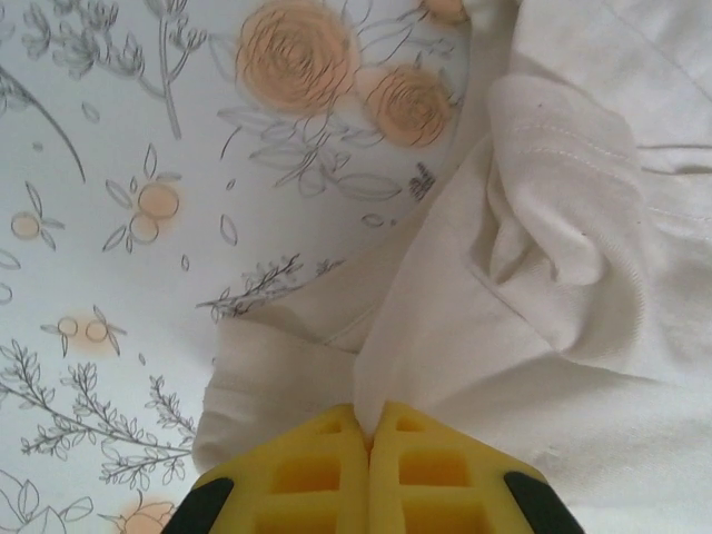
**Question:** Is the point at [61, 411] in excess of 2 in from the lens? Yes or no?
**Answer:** Yes.

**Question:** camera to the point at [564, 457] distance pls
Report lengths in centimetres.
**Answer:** 13.5

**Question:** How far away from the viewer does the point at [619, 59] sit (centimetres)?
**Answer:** 14.6

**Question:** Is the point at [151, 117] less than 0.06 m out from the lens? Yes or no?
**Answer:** No.

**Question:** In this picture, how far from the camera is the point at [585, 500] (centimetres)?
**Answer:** 13.8

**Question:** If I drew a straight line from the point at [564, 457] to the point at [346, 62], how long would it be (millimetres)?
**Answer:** 145

